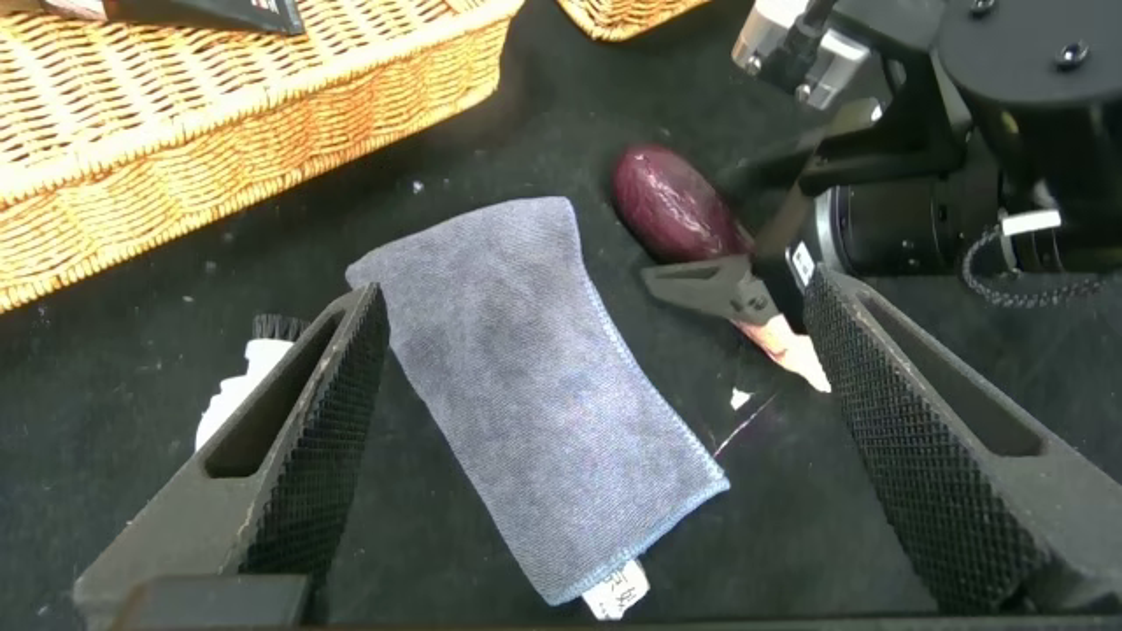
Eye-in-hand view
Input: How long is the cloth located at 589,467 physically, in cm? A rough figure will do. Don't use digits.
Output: Seventeen centimetres.
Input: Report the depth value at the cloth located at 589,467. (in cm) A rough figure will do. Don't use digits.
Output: Twenty-four centimetres.
